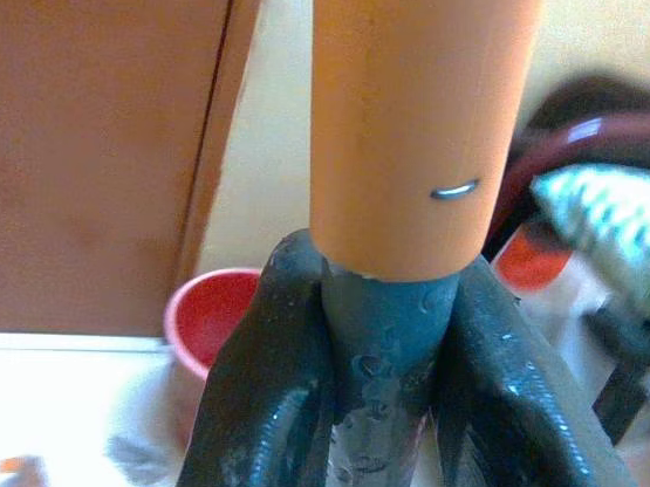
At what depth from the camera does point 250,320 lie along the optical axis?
0.225 feet

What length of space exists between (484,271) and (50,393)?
95.9cm

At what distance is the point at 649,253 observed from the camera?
2.087 ft

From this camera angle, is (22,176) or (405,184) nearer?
(405,184)

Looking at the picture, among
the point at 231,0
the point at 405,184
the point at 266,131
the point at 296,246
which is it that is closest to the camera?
the point at 405,184

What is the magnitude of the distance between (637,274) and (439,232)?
2.333 ft

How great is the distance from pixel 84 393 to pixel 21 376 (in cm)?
11.2

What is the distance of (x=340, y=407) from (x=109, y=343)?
98.9 cm

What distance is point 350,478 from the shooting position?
0.089 m

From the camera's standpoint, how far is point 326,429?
68 mm

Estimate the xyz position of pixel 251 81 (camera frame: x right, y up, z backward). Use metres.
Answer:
(-0.110, 0.243, -0.709)

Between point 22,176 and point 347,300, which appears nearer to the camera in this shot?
point 347,300

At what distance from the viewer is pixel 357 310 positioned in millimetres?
63

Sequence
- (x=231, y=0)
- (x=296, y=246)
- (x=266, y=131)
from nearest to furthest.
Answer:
(x=296, y=246) → (x=231, y=0) → (x=266, y=131)

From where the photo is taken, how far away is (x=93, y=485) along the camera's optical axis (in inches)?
30.26

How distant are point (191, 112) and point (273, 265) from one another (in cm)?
69.6

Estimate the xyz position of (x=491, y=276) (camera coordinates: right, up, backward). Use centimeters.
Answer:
(2.6, -0.5, -7.3)

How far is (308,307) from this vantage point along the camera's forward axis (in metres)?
0.069

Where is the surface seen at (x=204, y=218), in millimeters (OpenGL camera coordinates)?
(-213, 44, -844)

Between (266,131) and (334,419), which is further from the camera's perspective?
(266,131)

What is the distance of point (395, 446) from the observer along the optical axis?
0.083 metres

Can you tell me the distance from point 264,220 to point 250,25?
35.5cm

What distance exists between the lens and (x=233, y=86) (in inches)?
27.50
